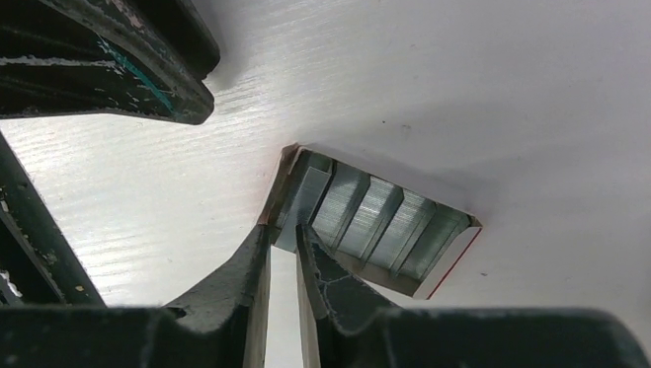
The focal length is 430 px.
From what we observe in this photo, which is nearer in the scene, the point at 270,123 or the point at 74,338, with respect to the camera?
the point at 74,338

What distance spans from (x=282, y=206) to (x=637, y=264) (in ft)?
0.43

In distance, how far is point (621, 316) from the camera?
0.18 meters

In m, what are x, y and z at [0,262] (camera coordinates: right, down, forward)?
(-0.155, 0.038, 0.189)

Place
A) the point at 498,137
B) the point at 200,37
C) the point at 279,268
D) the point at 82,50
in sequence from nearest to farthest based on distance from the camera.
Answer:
the point at 82,50 → the point at 200,37 → the point at 498,137 → the point at 279,268

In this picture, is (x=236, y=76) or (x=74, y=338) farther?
(x=236, y=76)

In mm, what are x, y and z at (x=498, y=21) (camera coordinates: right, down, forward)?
(50, -47, 129)

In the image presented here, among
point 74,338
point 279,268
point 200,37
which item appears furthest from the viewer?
point 279,268

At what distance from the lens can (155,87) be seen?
0.347 ft

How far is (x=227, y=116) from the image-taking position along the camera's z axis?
0.15m

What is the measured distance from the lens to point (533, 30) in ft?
0.42

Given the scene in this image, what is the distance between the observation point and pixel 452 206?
15.9 centimetres

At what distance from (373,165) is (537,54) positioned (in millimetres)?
60

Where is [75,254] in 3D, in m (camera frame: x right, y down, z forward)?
(-0.114, 0.032, 0.185)

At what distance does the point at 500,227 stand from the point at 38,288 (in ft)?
0.70

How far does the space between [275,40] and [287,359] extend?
149 millimetres

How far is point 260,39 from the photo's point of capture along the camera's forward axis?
0.13m

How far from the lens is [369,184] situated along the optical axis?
6.00 inches

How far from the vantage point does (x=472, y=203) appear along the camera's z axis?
15.8 centimetres

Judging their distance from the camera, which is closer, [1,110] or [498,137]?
[1,110]

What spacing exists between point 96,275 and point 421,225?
0.482ft

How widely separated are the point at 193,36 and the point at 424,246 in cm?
10.7

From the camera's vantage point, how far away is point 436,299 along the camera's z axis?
0.18 meters
